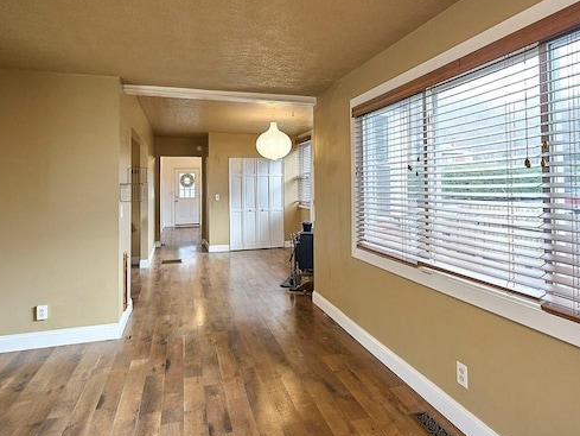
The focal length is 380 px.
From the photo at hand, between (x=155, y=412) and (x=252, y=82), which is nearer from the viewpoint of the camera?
(x=155, y=412)

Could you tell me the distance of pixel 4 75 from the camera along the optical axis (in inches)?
127

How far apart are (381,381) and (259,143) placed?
3559 mm

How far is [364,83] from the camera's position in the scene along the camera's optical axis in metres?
3.12

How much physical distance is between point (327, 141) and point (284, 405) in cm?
256

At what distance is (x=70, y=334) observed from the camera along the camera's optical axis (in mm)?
3420

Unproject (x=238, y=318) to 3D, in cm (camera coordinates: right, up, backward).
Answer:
(-52, -103, -394)

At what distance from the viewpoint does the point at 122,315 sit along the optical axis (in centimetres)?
375

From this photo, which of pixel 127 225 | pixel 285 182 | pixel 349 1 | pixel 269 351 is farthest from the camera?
pixel 285 182

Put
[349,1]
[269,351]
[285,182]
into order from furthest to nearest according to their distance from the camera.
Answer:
1. [285,182]
2. [269,351]
3. [349,1]

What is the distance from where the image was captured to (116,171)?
350 centimetres

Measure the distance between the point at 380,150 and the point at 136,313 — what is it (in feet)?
10.0

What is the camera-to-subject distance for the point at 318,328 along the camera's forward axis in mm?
3612

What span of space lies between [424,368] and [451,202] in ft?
3.51

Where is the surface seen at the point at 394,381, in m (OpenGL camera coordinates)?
(0.71, -1.11, -2.57)

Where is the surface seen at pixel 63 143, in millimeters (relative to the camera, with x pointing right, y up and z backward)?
(-1941, 643, -3369)

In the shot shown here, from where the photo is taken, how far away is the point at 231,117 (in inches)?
239

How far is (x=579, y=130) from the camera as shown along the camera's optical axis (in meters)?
1.42

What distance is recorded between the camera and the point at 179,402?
240 centimetres

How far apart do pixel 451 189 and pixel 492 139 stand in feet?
1.25

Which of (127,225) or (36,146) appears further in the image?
(127,225)

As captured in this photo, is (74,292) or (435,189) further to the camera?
(74,292)

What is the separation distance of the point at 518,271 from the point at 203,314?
3200mm
